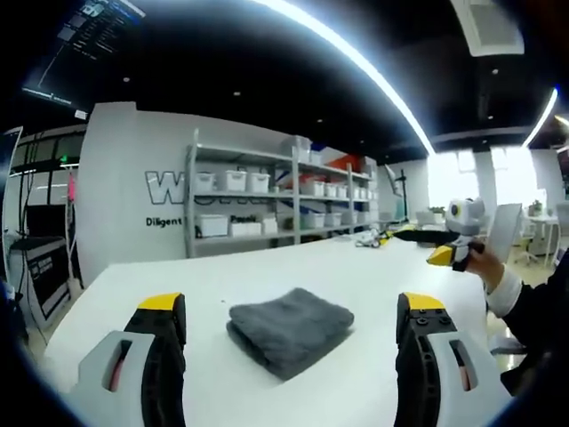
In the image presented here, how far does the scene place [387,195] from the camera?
5732 millimetres

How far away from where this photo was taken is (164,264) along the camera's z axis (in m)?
0.779

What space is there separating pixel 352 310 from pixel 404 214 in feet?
6.936

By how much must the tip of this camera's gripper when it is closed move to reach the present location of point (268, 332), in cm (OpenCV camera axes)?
(-2.9, 14.1, 13.5)

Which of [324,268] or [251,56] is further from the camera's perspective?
[251,56]

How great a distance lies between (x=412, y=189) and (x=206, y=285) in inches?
256.71

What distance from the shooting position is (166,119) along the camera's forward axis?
2.281 m

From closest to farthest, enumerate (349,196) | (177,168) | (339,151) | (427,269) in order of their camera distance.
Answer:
(427,269)
(177,168)
(349,196)
(339,151)

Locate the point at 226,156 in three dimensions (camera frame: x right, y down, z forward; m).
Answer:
(-0.945, -0.870, 2.672)

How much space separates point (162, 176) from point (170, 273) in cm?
227.3

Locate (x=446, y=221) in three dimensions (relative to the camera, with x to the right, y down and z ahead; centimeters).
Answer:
(34.7, 1.9, 30.4)

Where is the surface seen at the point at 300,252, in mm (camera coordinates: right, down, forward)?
(79, 243, 1163)

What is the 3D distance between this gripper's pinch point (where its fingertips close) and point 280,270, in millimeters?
679

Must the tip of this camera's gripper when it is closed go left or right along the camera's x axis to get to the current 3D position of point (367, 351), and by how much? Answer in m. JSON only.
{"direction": "right", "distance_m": 0.140}

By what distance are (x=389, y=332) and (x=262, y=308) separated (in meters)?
0.265

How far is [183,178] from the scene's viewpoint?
2.537 m

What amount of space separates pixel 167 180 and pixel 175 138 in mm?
688

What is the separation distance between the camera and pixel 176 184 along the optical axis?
8.071 ft

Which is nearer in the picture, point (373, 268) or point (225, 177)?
point (373, 268)

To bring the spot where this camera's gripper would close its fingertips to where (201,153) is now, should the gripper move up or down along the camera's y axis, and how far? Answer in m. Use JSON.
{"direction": "up", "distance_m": 0.932}

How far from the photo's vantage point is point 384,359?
0.207m

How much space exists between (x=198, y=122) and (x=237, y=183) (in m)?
1.351

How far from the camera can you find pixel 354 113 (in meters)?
3.489

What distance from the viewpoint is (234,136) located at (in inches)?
124.06

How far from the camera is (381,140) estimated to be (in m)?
4.625

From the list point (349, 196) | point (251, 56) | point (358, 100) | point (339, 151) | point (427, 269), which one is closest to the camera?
point (427, 269)

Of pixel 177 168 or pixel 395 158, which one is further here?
pixel 395 158
